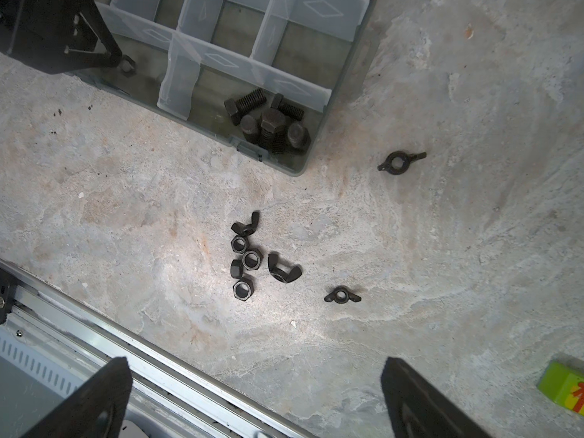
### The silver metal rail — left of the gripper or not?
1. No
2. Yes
2. Yes

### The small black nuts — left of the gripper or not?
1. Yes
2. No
1. Yes

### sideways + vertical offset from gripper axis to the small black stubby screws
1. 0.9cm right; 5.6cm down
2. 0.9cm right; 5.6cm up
2. 0.9cm right; 5.6cm up

